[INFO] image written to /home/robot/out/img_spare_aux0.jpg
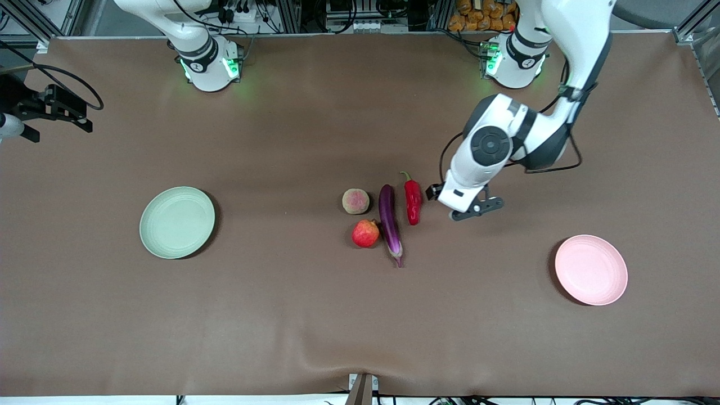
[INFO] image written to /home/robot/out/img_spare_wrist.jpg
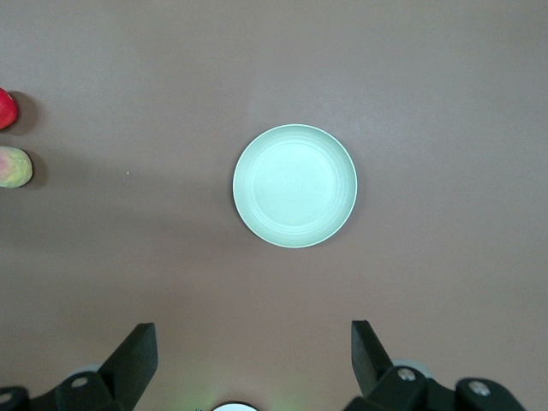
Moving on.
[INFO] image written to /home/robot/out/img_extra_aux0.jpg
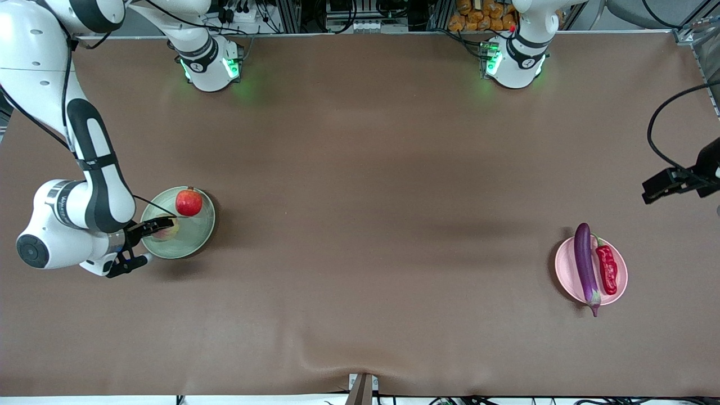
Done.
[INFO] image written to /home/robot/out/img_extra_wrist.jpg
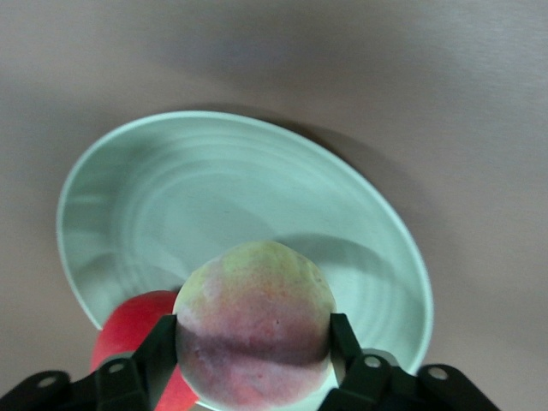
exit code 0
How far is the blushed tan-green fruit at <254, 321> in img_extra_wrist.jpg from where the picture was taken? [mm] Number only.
132
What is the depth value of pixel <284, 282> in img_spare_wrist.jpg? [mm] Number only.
651
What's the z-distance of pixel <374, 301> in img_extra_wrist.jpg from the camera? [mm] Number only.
187
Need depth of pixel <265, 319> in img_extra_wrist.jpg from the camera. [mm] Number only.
132
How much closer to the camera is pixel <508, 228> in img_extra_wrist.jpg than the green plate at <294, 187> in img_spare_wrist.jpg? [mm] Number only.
456
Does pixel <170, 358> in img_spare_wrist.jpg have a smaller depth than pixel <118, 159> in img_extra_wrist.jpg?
no
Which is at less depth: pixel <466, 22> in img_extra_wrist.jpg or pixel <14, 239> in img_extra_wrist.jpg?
pixel <466, 22> in img_extra_wrist.jpg
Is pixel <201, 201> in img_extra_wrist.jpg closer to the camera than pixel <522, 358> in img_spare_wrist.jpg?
yes
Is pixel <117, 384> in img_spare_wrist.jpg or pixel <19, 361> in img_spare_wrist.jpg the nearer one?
pixel <117, 384> in img_spare_wrist.jpg
